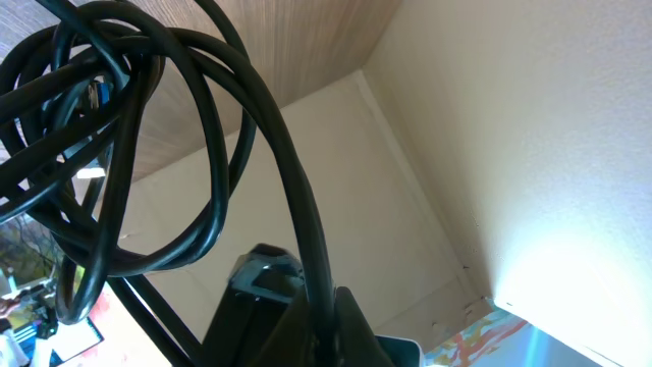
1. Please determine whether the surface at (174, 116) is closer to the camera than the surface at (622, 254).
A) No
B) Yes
A) No
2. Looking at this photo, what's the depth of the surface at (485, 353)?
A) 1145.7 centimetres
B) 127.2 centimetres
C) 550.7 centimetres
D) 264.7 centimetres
D) 264.7 centimetres
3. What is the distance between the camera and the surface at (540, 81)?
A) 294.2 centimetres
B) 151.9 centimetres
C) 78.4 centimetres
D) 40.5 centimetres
D) 40.5 centimetres
